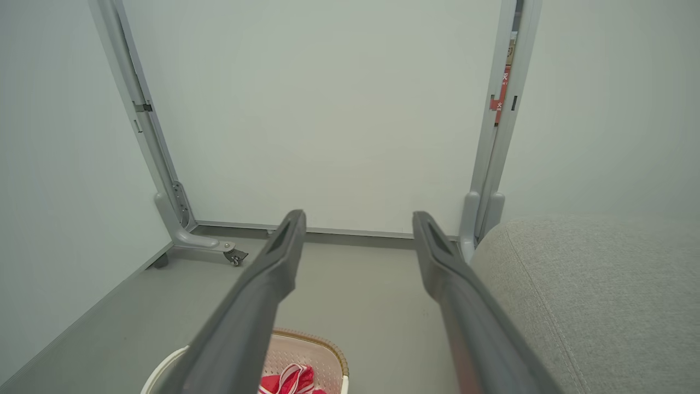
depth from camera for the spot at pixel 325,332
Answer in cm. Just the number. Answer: 64.5
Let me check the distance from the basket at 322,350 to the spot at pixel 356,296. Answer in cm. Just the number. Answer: 28.2
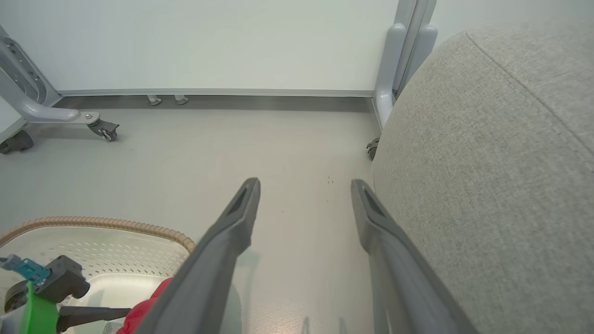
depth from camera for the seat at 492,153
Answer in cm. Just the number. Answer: 13.4
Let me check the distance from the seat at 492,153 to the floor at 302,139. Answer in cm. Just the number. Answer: 46.6
